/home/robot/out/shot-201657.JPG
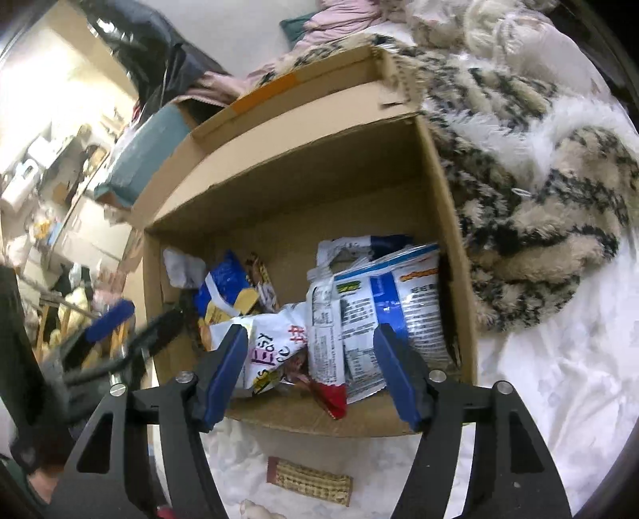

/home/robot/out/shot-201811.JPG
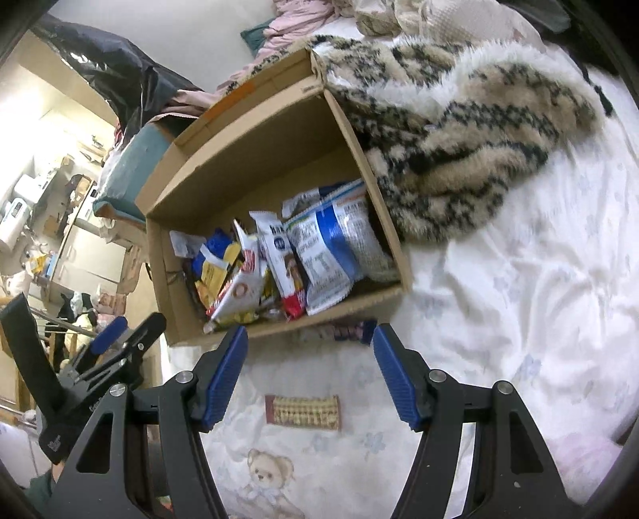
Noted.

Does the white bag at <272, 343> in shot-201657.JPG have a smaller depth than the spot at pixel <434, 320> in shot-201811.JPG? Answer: Yes
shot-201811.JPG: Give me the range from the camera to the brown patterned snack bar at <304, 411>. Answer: 227 millimetres
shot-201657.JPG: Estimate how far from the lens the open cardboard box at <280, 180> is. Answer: 182 millimetres
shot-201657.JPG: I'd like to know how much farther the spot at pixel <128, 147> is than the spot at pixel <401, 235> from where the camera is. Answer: 255 millimetres
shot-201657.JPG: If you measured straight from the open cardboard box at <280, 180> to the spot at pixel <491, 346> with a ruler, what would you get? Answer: 226 millimetres
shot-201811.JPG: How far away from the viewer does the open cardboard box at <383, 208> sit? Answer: 172 millimetres
